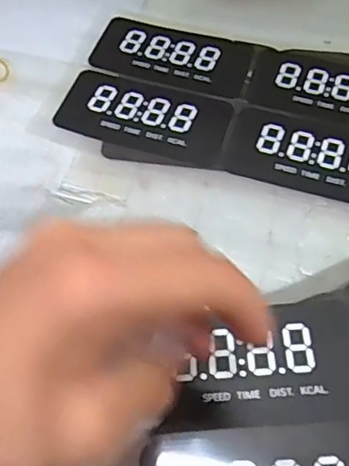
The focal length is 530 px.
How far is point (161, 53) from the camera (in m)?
0.39
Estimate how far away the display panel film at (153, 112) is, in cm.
35.3
